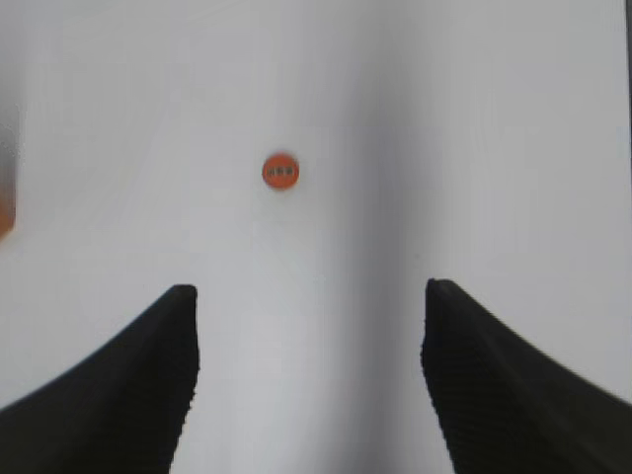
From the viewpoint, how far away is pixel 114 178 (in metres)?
0.402

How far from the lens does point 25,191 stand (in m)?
0.401

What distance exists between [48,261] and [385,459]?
0.319 meters

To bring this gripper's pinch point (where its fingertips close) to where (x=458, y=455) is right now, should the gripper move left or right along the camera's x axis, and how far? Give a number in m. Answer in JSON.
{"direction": "right", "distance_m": 0.030}

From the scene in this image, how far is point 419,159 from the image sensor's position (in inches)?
15.92

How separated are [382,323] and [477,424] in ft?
1.037

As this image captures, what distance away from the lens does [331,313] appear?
40.0 cm

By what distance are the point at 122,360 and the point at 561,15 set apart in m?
0.448

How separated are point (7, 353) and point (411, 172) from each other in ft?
1.189

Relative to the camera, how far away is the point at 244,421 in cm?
39.8

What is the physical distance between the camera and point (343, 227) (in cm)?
40.2

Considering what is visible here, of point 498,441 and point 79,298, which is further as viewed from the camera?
point 79,298

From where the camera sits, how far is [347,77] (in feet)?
1.334

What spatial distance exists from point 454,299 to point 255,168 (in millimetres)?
314

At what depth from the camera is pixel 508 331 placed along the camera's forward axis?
9.3 centimetres

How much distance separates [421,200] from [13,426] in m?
0.363

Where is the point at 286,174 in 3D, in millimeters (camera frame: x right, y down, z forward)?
(-26, -37, 400)

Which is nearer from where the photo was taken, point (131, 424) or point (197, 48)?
point (131, 424)

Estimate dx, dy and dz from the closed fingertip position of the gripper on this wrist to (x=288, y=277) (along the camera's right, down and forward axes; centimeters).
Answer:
(-2.3, 2.3, 27.9)

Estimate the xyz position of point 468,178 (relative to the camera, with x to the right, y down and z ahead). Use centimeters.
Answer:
(12.5, -3.4, 40.4)

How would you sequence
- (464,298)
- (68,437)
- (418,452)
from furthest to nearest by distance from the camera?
(418,452)
(464,298)
(68,437)

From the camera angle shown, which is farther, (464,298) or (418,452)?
(418,452)

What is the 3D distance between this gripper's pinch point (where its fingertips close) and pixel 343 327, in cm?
28.6

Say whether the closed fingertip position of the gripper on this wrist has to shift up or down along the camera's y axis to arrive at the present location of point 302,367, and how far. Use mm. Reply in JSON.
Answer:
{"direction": "down", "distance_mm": 97}

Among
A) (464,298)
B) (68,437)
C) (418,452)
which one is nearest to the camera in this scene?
(68,437)

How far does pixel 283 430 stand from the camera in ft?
1.305

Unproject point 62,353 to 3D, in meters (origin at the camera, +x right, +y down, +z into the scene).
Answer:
(-0.208, 0.109, 0.398)
